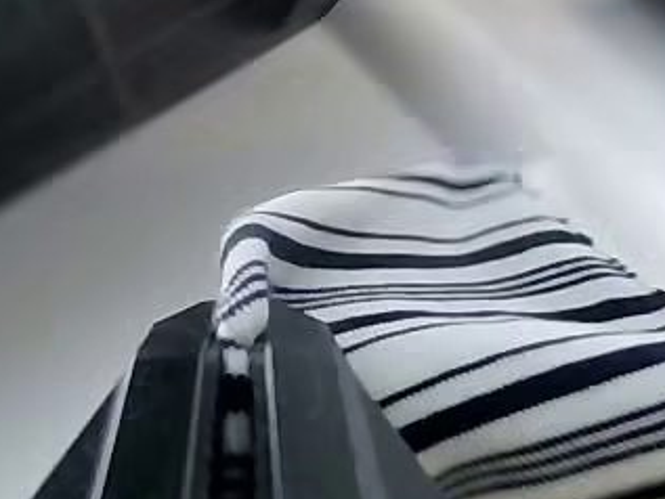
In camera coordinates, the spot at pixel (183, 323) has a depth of 8.0 centimeters.
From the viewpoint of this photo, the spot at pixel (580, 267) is 13.8 centimeters away.
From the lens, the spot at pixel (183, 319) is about 8.1 centimeters away.
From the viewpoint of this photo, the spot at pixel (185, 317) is 8.1 centimeters away.
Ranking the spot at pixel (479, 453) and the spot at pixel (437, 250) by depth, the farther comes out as the spot at pixel (437, 250).
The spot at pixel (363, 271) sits 12.4 centimeters from the camera.
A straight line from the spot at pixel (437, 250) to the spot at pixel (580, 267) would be 2.9 centimeters long.
